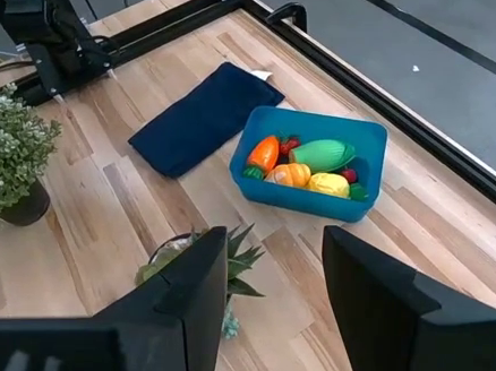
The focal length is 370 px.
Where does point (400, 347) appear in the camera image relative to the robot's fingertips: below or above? In the camera image, point (400, 347) is below the robot's fingertips.
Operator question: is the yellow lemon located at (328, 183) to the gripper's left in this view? no
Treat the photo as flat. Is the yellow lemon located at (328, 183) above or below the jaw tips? In the photo, the yellow lemon located at (328, 183) is above the jaw tips.
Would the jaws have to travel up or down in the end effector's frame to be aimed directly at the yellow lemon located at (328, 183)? Move down.
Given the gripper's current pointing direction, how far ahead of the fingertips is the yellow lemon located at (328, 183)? Around 33.5 centimeters forward.
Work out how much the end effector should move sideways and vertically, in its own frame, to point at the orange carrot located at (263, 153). You'd move 1.3 centimeters right and 9.3 centimeters down.
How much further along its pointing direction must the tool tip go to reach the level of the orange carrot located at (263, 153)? The orange carrot located at (263, 153): 40.2 centimeters.
